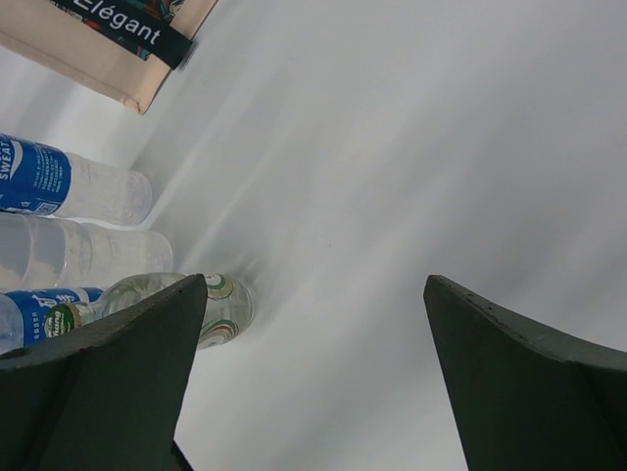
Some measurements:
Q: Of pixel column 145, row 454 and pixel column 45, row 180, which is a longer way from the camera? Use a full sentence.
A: Between pixel column 145, row 454 and pixel column 45, row 180, the one lying at greater depth is pixel column 45, row 180.
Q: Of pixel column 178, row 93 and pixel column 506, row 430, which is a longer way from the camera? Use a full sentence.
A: Between pixel column 178, row 93 and pixel column 506, row 430, the one lying at greater depth is pixel column 178, row 93.
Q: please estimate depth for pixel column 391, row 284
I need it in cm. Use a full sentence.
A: The estimated depth of pixel column 391, row 284 from the camera is 31.1 centimetres.
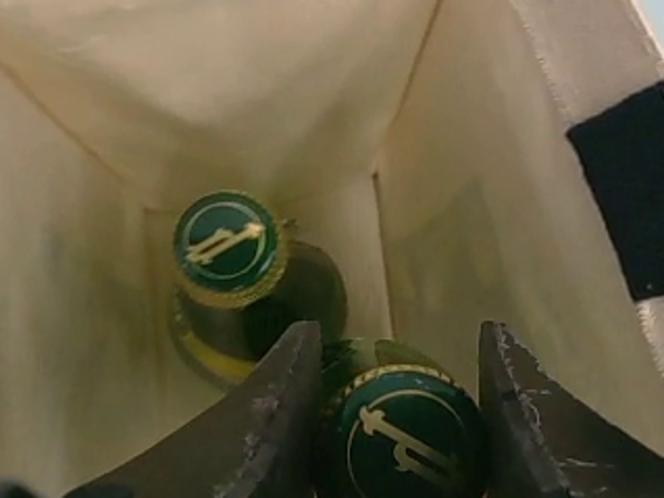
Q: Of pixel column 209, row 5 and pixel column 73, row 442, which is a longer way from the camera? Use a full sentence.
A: Between pixel column 209, row 5 and pixel column 73, row 442, the one lying at greater depth is pixel column 73, row 442.
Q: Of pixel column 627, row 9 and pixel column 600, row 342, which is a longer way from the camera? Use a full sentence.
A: Between pixel column 627, row 9 and pixel column 600, row 342, the one lying at greater depth is pixel column 600, row 342.
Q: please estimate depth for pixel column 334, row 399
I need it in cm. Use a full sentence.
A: The estimated depth of pixel column 334, row 399 from the camera is 12.6 centimetres.
